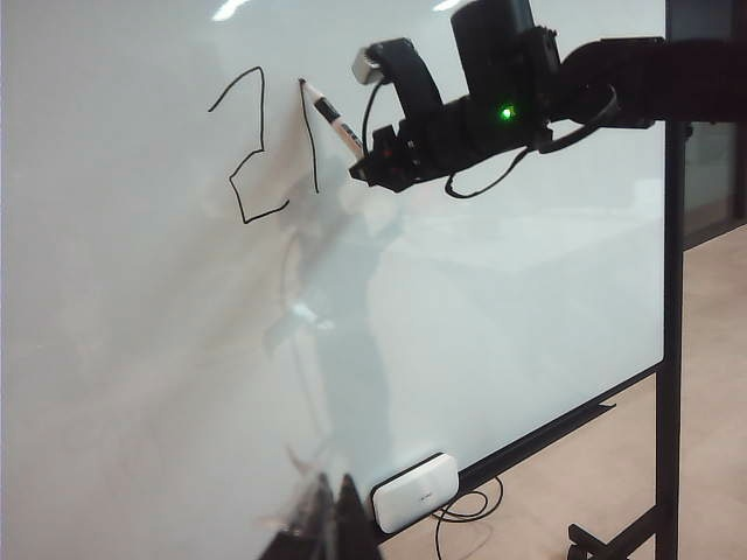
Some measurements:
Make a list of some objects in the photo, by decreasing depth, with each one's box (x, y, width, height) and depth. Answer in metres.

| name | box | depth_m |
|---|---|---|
| white whiteboard eraser | [371, 454, 88, 79] | 0.692 |
| whiteboard | [2, 0, 662, 560] | 0.535 |

